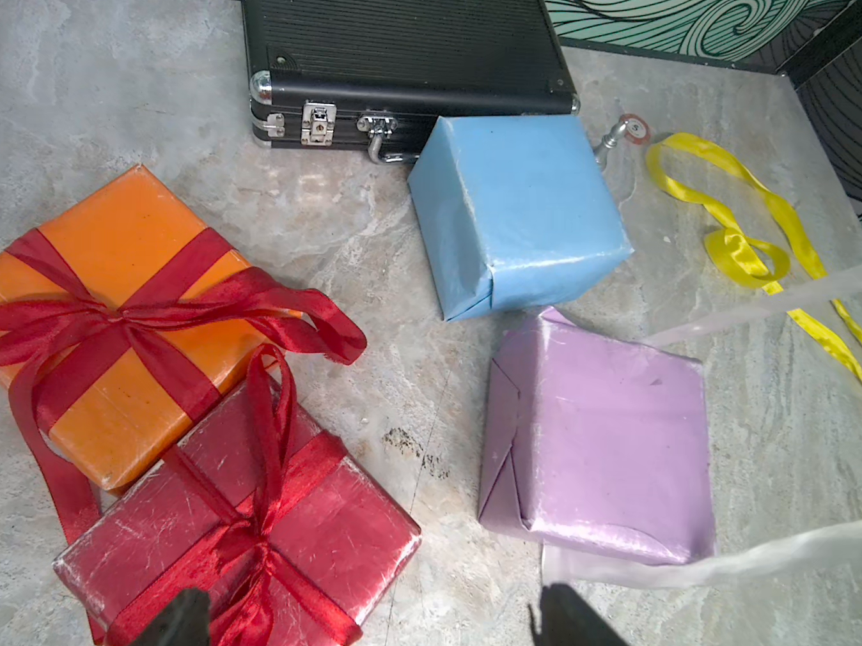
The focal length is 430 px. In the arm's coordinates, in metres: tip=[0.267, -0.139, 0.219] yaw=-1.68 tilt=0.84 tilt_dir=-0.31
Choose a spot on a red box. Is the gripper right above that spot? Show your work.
Red box: pixel (339, 529)
Spot straight below the gripper: (315, 557)
Offset right in the picture ≈ 0.013 m
Offset up in the picture ≈ 0.012 m
Picture right, in the arm's axes = (cos(yaw), sin(yaw)) = (cos(-1.68), sin(-1.68)) = (-0.109, -0.994)
Picture up, in the arm's axes = (-sin(yaw), cos(yaw)) = (0.994, -0.109)
Move = offset right × picture right + offset up × picture up = 0.013 × (-0.109, -0.994) + 0.012 × (0.994, -0.109) = (0.011, -0.014) m
New position = tip + move = (0.267, -0.139) + (0.011, -0.014) = (0.278, -0.153) m
Distance to move = √(0.011² + (-0.014)²) = 0.018 m
Lined up (within 0.02 m)? 0.018 < 0.02, so yes
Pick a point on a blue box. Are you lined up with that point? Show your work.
Blue box: pixel (518, 216)
Spot straight below the gripper: (315, 557)
Offset right in the picture ≈ 0.139 m
Offset up in the picture ≈ 0.214 m
Picture right, in the arm's axes = (cos(yaw), sin(yaw)) = (cos(-1.68), sin(-1.68)) = (-0.109, -0.994)
Picture up, in the arm's axes = (-sin(yaw), cos(yaw)) = (0.994, -0.109)
Move = offset right × picture right + offset up × picture up = 0.139 × (-0.109, -0.994) + 0.214 × (0.994, -0.109) = (0.198, -0.161) m
New position = tip + move = (0.267, -0.139) + (0.198, -0.161) = (0.465, -0.300) m
Distance to move = √(0.198² + (-0.161)²) = 0.255 m
Lined up (within 0.02 m)? 0.255 ≥ 0.02, so no
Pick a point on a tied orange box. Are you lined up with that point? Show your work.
Tied orange box: pixel (121, 230)
Spot straight below the gripper: (315, 557)
Offset right in the picture ≈ -0.120 m
Offset up in the picture ≈ 0.166 m
Picture right, in the arm's axes = (cos(yaw), sin(yaw)) = (cos(-1.68), sin(-1.68)) = (-0.109, -0.994)
Picture up, in the arm's axes = (-sin(yaw), cos(yaw)) = (0.994, -0.109)
Move = offset right × picture right + offset up × picture up = -0.120 × (-0.109, -0.994) + 0.166 × (0.994, -0.109) = (0.178, 0.101) m
New position = tip + move = (0.267, -0.139) + (0.178, 0.101) = (0.445, -0.038) m
Distance to move = √(0.178² + 0.101²) = 0.205 m
Lined up (within 0.02 m)? 0.205 ≥ 0.02, so no
